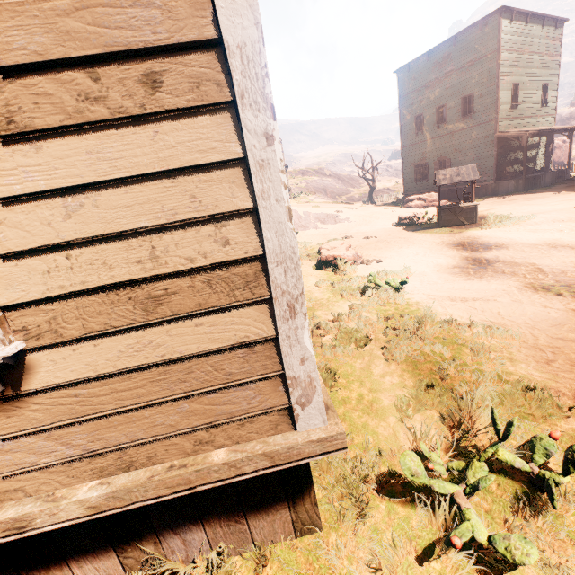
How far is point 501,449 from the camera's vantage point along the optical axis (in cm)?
222

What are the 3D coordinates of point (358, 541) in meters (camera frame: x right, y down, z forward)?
(0.48, 1.73, 1.96)

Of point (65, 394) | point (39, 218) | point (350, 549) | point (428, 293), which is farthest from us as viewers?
point (428, 293)

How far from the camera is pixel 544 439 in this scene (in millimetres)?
2160

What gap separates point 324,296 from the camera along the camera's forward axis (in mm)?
6777

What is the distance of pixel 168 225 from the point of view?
1272 millimetres

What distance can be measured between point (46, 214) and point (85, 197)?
18 cm

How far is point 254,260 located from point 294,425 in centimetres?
97

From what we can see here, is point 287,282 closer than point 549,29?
Yes

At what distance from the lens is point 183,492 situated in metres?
1.54

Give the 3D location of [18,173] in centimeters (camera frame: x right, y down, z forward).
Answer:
(-107, -45, 114)

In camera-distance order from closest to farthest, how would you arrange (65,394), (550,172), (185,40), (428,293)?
(185,40) < (65,394) < (428,293) < (550,172)

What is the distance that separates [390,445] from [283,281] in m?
2.16

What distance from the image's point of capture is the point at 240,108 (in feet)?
3.83

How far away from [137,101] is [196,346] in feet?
3.54

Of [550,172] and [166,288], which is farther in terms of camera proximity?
[550,172]

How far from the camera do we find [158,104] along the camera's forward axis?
1142 mm

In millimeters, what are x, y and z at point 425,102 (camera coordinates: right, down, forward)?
(11168, -14951, 23281)

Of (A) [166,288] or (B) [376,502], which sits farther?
(B) [376,502]

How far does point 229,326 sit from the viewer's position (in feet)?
4.71

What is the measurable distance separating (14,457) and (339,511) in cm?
200

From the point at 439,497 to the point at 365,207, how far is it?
24.4m

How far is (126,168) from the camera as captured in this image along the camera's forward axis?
1.18 m
